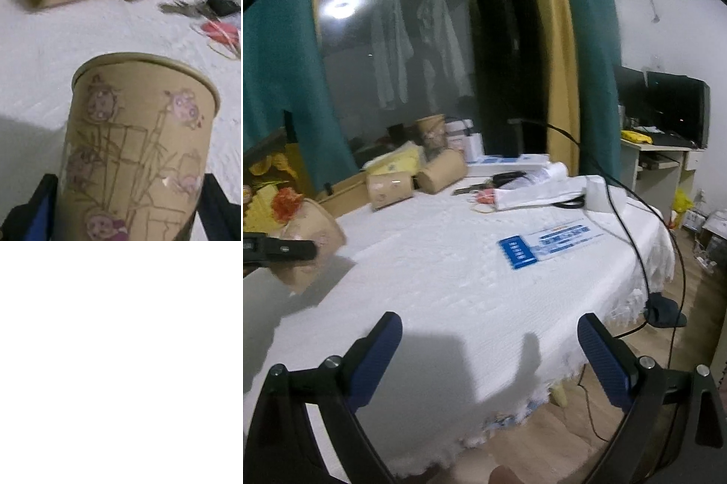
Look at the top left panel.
<question>The surface at (175, 142) or the surface at (7, 44), which one's closer?
A: the surface at (175, 142)
B: the surface at (7, 44)</question>
<answer>A</answer>
<question>The surface at (114, 229) or the surface at (57, 160), which one's closer?
A: the surface at (114, 229)
B: the surface at (57, 160)</question>
<answer>A</answer>
<question>Report the depth value at the surface at (89, 191).
A: 21 mm
B: 90 mm
C: 43 mm</question>
<answer>B</answer>
<question>Quick one: depth of the surface at (115, 147)?
A: 50 mm
B: 27 mm
C: 90 mm
D: 15 mm</question>
<answer>C</answer>
